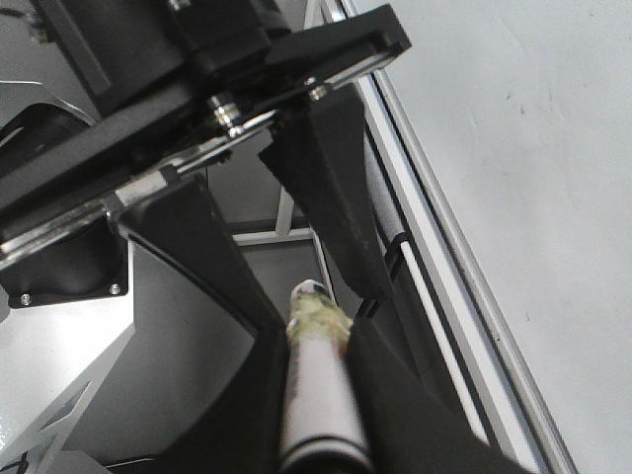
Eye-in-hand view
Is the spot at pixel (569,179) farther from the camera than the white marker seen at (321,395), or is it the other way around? The spot at pixel (569,179).
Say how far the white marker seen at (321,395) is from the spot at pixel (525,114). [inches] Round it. About 12 inches.
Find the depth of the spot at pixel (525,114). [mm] About 323 millimeters.
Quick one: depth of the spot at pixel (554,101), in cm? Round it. About 30 centimeters.
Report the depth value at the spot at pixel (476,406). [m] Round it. About 0.42 meters.
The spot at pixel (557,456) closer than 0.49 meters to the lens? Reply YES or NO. YES.
